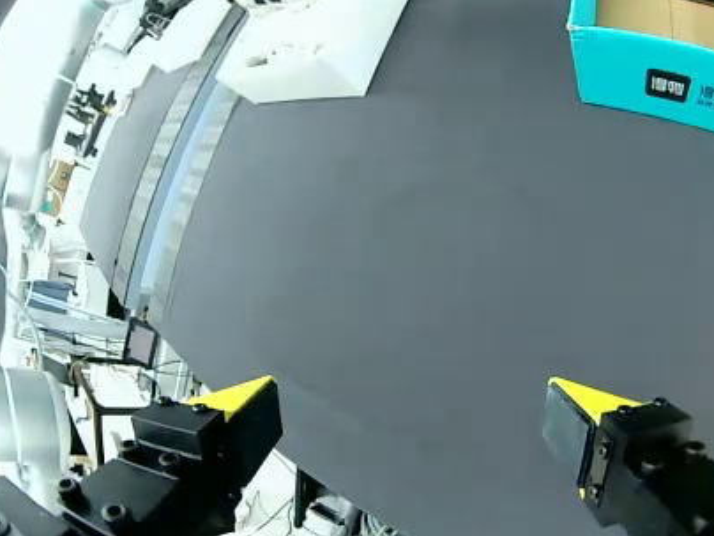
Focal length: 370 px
When you look at this photo, can you tell me which of the two, the teal box at column 706, row 87 or the point at column 589, row 89, is positioned farther away from the camera that took it?
the point at column 589, row 89
What's the length of the vector from the teal box at column 706, row 87 to the point at column 592, row 276?
28.1 cm
Tell me the distance between the camera and the point at column 223, row 299.
77.8 cm
the point at column 165, row 200 vs the point at column 554, row 359, which is further away
the point at column 165, row 200
Guess how far the point at column 592, row 276 is from the lens.
38.1 cm
Tell me the distance between the camera and the point at column 614, row 239.
37.1 cm
